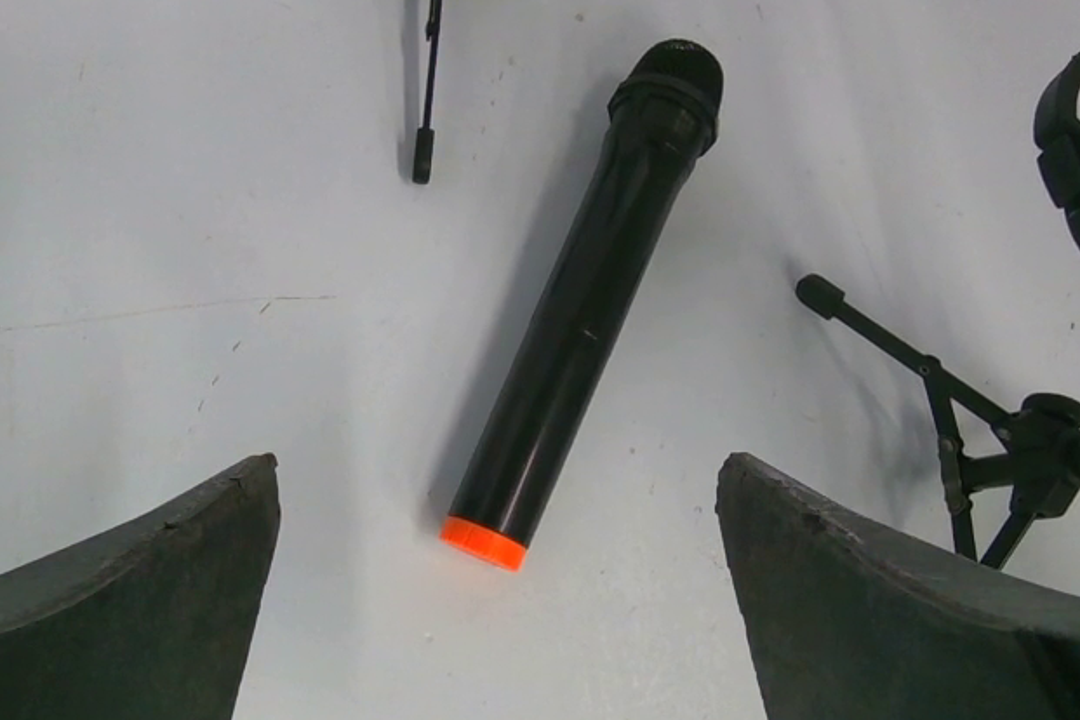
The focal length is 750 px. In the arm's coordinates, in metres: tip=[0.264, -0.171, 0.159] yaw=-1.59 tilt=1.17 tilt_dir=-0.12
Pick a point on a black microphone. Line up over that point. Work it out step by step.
Black microphone: pixel (666, 98)
Spot straight below the gripper: (416, 538)
Gap right in the picture ≈ 0.097 m
Gap up in the picture ≈ 0.181 m
Picture right, in the arm's axes = (cos(yaw), sin(yaw)) = (cos(-1.59), sin(-1.59)) = (-0.019, -1.000)
Picture up, in the arm's axes = (-sin(yaw), cos(yaw)) = (1.000, -0.019)
Move = gap right × picture right + gap up × picture up = 0.097 × (-0.019, -1.000) + 0.181 × (1.000, -0.019) = (0.179, -0.100) m
New position = tip + move = (0.264, -0.171) + (0.179, -0.100) = (0.443, -0.271) m
Distance to move = √(0.179² + (-0.100)²) = 0.205 m
Lined up before the move (within 0.02 m)? 0.205 ≥ 0.02, so no
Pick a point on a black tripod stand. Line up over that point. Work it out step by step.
Black tripod stand: pixel (1056, 460)
Spot straight below the gripper: (416, 538)
Gap right in the picture ≈ 0.238 m
Gap up in the picture ≈ 0.026 m
Picture right, in the arm's axes = (cos(yaw), sin(yaw)) = (cos(-1.59), sin(-1.59)) = (-0.019, -1.000)
Picture up, in the arm's axes = (-sin(yaw), cos(yaw)) = (1.000, -0.019)
Move = gap right × picture right + gap up × picture up = 0.238 × (-0.019, -1.000) + 0.026 × (1.000, -0.019) = (0.021, -0.238) m
New position = tip + move = (0.264, -0.171) + (0.021, -0.238) = (0.285, -0.409) m
Distance to move = √(0.021² + (-0.238)²) = 0.239 m
Lined up before the move (within 0.02 m)? 0.239 ≥ 0.02, so no
